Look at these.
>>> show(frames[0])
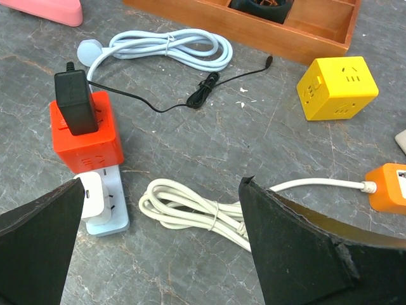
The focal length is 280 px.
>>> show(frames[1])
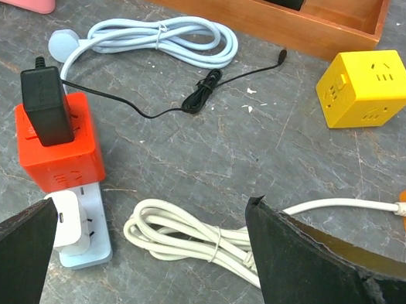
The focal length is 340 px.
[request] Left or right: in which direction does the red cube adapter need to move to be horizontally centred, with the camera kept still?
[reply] Right.
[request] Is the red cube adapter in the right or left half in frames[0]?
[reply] Left.
